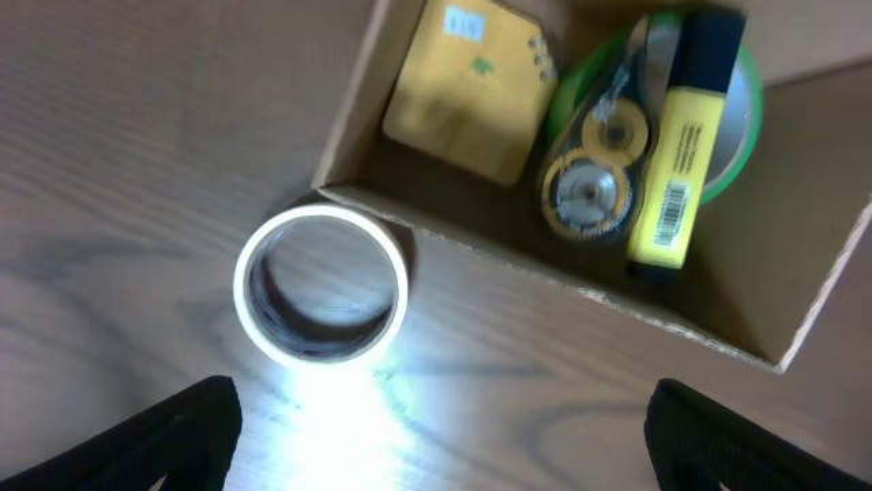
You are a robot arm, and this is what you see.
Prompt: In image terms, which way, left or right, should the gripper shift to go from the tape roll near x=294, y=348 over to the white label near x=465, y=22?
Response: right

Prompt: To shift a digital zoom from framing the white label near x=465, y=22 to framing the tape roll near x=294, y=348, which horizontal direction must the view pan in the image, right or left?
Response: left

